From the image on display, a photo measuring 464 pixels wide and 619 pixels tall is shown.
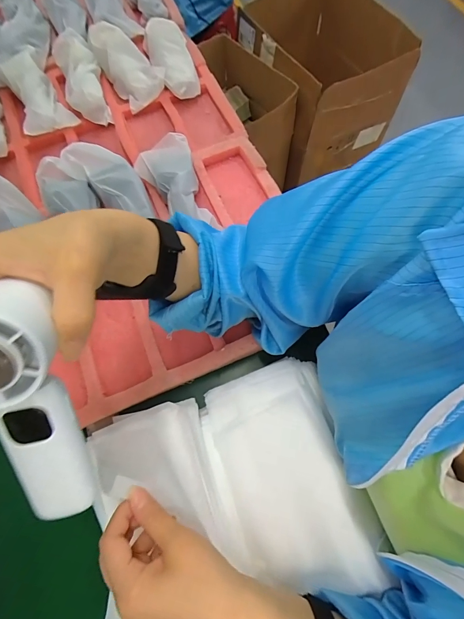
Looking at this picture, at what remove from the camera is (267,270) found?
26.6 cm

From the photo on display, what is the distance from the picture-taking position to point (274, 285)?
0.274 meters

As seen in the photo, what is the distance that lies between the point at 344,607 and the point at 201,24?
1429 millimetres

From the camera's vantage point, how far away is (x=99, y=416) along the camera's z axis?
0.384m

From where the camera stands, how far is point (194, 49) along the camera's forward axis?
605mm

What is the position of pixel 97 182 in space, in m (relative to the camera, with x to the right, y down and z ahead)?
(-0.181, -0.171, 0.432)

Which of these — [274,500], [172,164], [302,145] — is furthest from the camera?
[302,145]

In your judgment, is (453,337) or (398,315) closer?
(453,337)

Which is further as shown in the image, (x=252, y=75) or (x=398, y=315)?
(x=252, y=75)

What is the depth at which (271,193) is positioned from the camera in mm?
499

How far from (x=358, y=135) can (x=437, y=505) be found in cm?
124.8

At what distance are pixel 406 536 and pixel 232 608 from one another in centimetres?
14.2

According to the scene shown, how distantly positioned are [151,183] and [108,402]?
0.325 metres

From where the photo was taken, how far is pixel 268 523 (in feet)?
1.093

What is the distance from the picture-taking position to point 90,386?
403 mm

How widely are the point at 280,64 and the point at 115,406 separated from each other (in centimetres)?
105.4

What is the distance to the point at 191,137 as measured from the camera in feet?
1.786

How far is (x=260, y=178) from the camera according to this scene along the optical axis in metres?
0.505

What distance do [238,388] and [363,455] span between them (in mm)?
157

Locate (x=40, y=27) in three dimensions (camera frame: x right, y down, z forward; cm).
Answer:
(-35.4, -51.9, 59.3)

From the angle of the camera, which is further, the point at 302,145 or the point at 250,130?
the point at 302,145

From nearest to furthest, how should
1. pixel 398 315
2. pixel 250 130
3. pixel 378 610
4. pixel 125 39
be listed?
pixel 398 315 → pixel 378 610 → pixel 125 39 → pixel 250 130

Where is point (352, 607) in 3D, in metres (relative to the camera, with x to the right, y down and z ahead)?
(0.096, 0.237, 0.252)
